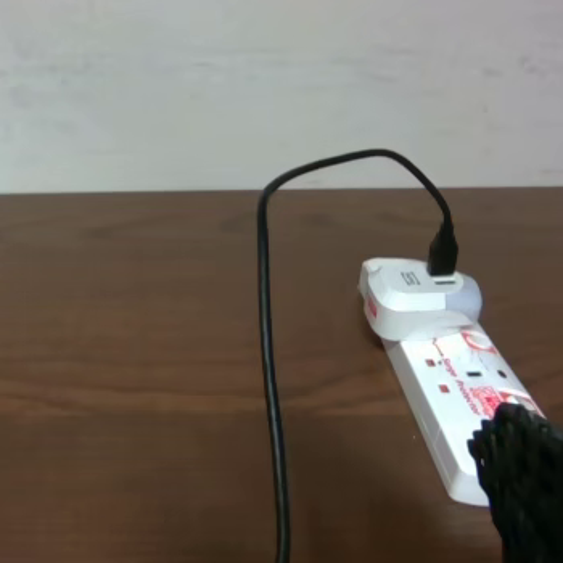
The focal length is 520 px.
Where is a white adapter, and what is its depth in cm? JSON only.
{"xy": [457, 377], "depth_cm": 31.0}
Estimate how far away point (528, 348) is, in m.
0.37
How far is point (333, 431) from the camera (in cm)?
31.2
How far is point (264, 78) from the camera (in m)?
0.56
